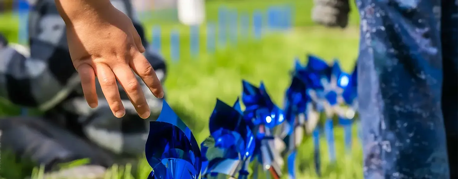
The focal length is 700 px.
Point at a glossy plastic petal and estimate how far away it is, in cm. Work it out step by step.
Position in the image: (231, 132)
Edge pixels: (216, 102), (246, 158)
Size in the image = sqrt((246 - 216)^2 + (158 - 102)^2) = 64 px
Actual size ≈ 8.3 cm
Distance = focal length * actual size / size in the image = 700 * 8.3 / 64 = 90.8 cm
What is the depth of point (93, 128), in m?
1.279
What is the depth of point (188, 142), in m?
0.833
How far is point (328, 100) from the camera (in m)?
1.275
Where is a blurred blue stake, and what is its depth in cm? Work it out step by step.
Position in the image: (317, 151)
Edge pixels: (315, 128), (318, 176)
Size in the image = sqrt((318 - 315)^2 + (176 - 128)^2) = 48 px
Actual size ≈ 8.5 cm
Distance = focal length * actual size / size in the image = 700 * 8.5 / 48 = 124.0 cm
